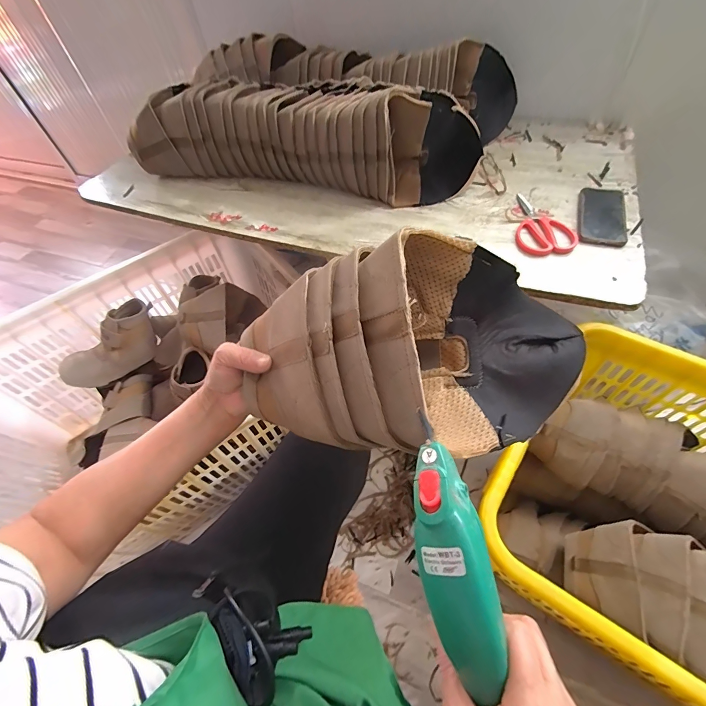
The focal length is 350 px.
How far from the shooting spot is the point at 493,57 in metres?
0.77

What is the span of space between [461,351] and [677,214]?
3.663ft

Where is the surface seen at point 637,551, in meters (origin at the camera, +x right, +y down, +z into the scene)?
(0.486, 0.339, 0.605)

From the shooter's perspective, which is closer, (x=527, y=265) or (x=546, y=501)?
(x=527, y=265)

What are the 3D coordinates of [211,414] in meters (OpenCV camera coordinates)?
(-0.145, 0.063, 0.363)

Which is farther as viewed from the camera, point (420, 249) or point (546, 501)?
point (546, 501)

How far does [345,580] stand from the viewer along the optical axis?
20.47 inches

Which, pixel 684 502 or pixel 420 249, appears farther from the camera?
pixel 684 502

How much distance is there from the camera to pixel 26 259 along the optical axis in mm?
1803

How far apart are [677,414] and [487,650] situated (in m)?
0.79

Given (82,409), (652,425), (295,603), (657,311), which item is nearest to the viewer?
(295,603)

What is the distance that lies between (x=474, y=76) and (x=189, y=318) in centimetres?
83.7

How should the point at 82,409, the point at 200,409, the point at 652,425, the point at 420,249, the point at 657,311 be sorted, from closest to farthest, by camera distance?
1. the point at 420,249
2. the point at 200,409
3. the point at 652,425
4. the point at 657,311
5. the point at 82,409

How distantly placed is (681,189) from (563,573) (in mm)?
1042

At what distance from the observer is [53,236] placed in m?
1.91

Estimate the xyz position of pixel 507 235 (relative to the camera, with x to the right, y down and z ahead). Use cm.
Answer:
(28.9, -22.0, 66.3)

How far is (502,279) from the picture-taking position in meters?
0.34

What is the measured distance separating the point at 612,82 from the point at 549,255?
1.940 ft

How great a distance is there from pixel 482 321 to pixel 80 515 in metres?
0.42

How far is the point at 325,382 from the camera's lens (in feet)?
0.93

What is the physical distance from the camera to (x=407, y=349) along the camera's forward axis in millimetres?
248

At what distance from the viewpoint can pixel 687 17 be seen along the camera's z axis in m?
0.74

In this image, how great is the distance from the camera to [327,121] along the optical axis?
2.232 feet
